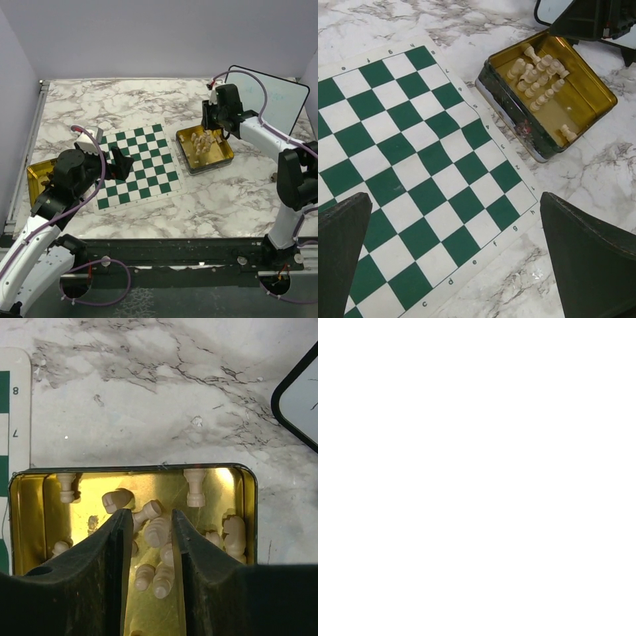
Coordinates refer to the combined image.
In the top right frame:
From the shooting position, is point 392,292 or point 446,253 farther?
point 446,253

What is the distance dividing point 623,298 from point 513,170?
346 millimetres

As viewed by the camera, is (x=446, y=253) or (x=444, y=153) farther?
(x=444, y=153)

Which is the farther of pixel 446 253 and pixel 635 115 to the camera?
pixel 635 115

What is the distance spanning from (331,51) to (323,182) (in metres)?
0.189

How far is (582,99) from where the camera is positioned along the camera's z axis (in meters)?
0.518

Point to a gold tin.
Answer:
[502, 106]

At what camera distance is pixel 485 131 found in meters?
0.425

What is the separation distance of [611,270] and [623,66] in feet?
2.092

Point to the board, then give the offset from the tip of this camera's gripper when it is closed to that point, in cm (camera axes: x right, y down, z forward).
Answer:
[377,152], offset (-11.3, -2.9, 20.8)

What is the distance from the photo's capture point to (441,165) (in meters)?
0.381

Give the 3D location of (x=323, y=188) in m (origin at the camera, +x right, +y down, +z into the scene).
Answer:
(-0.174, 0.033, 0.319)

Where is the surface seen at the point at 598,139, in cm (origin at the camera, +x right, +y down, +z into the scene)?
(21.1, -3.4, 50.3)

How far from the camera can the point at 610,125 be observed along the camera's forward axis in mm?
528

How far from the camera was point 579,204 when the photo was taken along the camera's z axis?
0.438 metres

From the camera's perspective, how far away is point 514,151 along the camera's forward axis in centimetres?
43.0

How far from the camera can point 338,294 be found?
0.359 ft

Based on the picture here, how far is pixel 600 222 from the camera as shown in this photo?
0.104m

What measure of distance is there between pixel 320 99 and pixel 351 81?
0.048 meters
